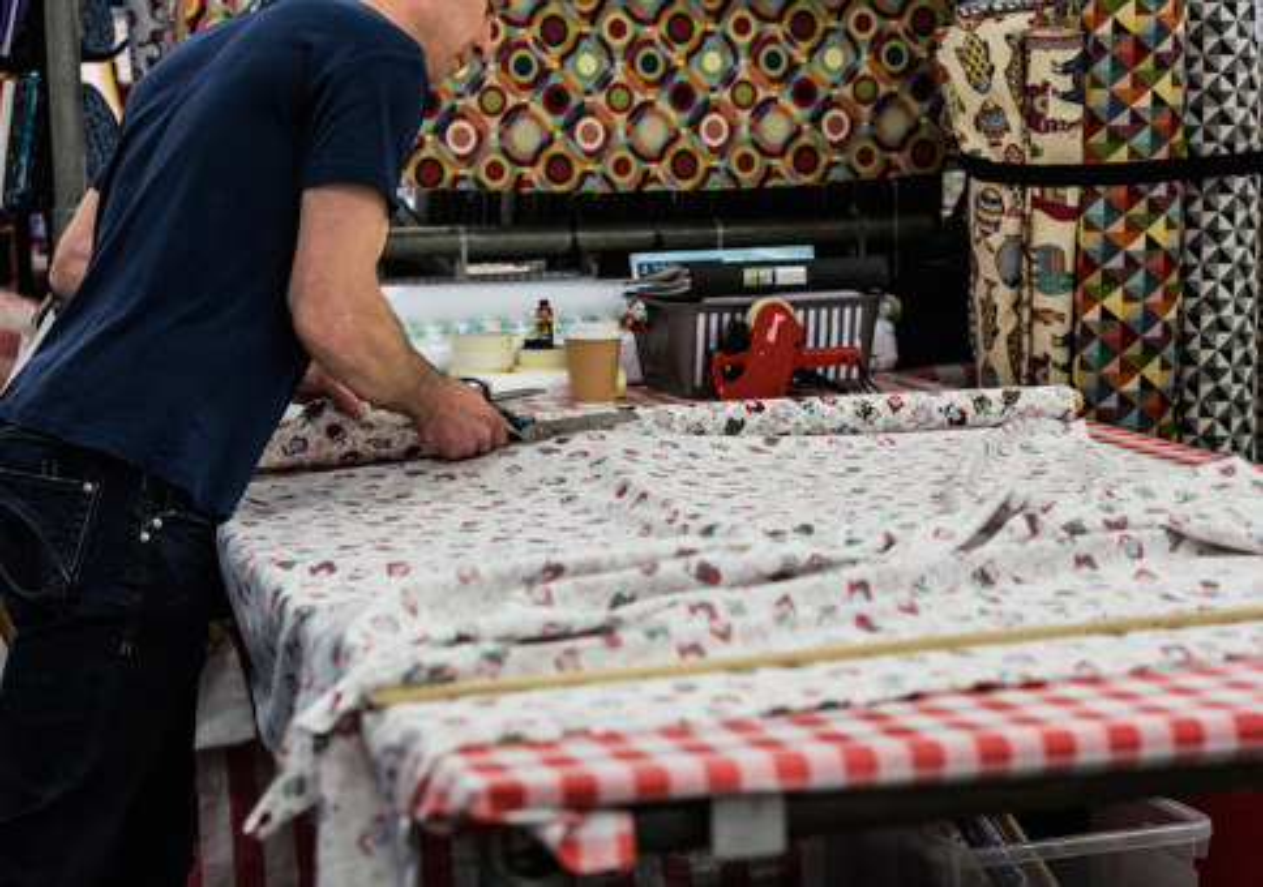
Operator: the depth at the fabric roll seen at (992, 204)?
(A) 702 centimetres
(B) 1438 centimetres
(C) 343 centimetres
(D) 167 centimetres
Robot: (C)
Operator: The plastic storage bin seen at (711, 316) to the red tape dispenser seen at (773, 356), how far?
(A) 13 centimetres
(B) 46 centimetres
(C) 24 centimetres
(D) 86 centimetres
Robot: (A)
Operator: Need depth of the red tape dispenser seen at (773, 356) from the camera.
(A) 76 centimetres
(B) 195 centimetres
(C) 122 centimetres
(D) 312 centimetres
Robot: (D)
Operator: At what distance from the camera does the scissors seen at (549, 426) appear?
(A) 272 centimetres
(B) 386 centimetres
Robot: (A)
